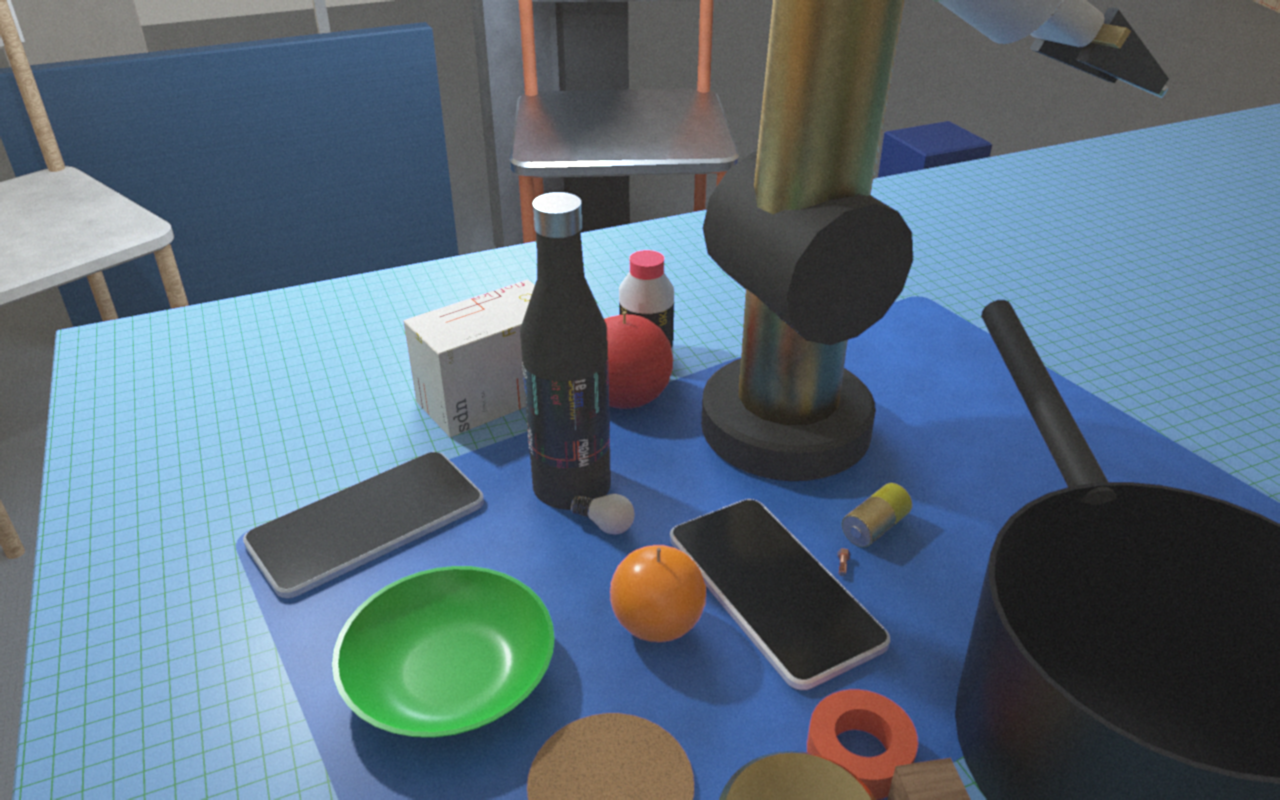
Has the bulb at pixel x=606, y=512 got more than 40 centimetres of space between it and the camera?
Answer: Yep.
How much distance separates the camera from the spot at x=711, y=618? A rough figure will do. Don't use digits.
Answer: Sixty-six centimetres.
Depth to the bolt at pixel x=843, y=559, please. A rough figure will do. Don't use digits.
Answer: Sixty-nine centimetres.
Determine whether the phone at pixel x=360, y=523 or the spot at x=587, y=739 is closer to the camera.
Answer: The spot at x=587, y=739.
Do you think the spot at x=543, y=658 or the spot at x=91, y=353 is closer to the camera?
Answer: The spot at x=543, y=658.
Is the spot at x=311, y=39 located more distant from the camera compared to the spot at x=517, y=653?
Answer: Yep.
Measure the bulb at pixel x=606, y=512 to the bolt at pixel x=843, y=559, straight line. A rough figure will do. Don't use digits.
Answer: Seventeen centimetres.
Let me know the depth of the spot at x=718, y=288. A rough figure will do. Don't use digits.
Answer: One hundred two centimetres.
